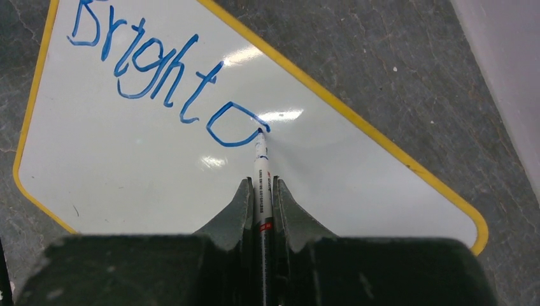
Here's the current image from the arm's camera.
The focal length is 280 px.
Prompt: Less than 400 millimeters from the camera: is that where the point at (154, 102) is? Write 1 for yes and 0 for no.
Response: 1

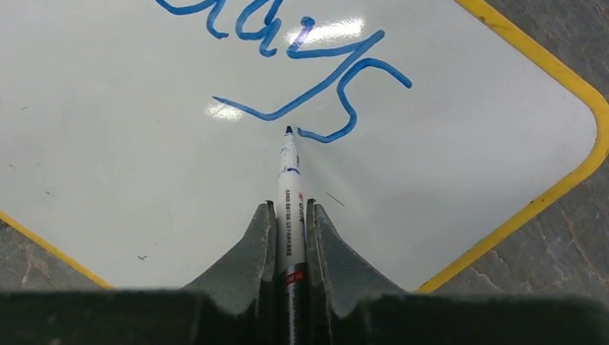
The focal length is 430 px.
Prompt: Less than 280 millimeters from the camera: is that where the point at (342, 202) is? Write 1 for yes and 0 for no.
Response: 1

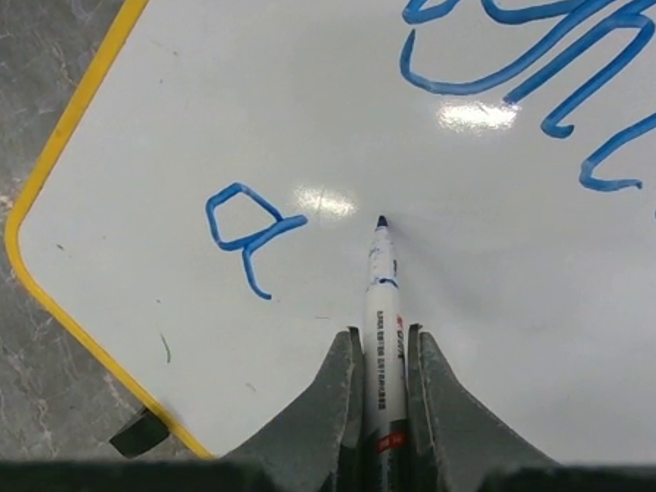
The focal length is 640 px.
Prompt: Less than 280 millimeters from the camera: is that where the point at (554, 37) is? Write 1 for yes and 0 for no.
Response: 1

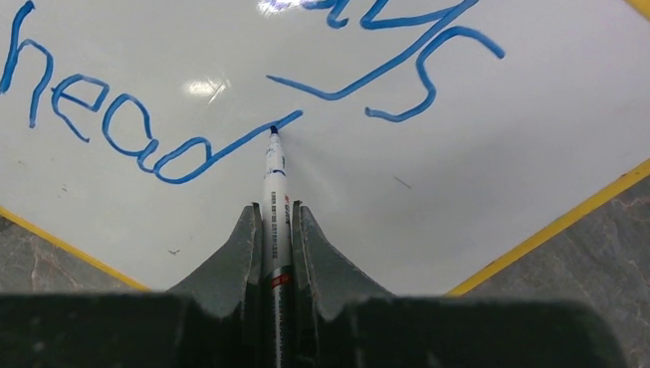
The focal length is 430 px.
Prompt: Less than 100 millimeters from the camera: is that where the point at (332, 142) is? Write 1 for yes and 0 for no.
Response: 0

